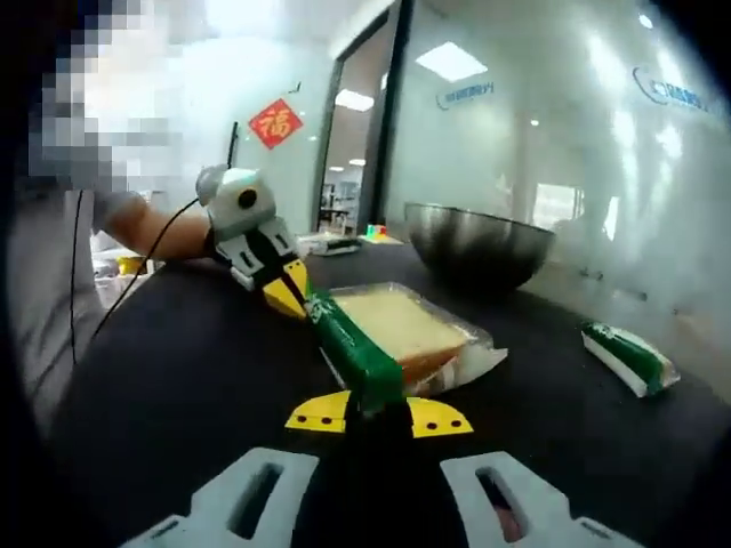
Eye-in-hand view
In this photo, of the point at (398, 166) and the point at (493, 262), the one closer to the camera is the point at (493, 262).
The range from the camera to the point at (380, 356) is 11.9 cm.
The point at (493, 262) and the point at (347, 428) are 29.3 cm apart.
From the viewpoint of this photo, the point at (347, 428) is 7.7 cm away.
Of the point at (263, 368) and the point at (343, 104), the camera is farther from the point at (343, 104).
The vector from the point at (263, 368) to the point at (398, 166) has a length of 89.4 cm.
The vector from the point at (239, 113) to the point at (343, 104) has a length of 81.5 cm.
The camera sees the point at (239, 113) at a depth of 129.9 cm.
